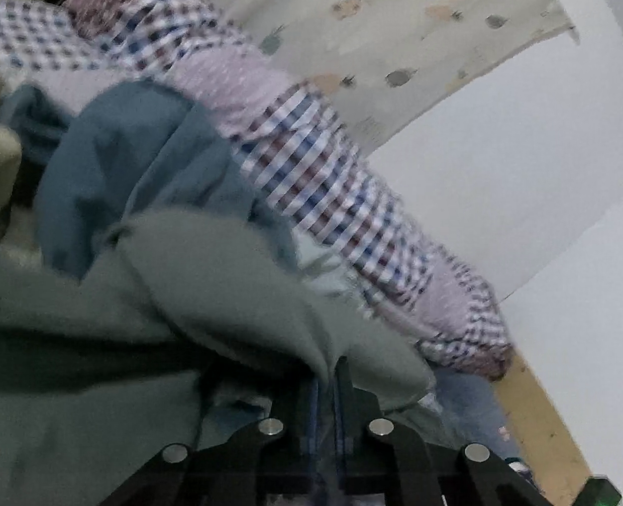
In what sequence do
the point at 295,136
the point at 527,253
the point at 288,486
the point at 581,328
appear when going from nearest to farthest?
the point at 288,486, the point at 295,136, the point at 581,328, the point at 527,253

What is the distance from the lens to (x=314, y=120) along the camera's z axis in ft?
2.272

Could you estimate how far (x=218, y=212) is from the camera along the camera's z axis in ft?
0.841

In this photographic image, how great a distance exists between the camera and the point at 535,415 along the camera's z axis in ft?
2.803

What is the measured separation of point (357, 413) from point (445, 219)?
1.336 meters

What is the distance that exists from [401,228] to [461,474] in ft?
2.627

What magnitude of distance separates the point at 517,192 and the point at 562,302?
605mm

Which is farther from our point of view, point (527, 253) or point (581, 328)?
point (527, 253)

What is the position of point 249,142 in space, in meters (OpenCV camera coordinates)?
(-0.131, -0.236, 0.621)

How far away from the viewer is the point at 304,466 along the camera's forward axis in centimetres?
6.2

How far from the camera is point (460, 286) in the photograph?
978 millimetres

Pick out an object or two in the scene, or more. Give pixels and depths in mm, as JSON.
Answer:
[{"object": "teal garment", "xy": [127, 164], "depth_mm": 176}]

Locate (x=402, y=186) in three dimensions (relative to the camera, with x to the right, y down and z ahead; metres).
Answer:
(0.368, -0.278, 1.209)

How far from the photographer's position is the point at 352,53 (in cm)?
98.8

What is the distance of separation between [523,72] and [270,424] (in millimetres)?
1587

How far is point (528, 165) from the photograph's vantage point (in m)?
1.163

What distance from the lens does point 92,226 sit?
0.485 ft

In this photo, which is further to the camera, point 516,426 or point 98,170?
point 516,426
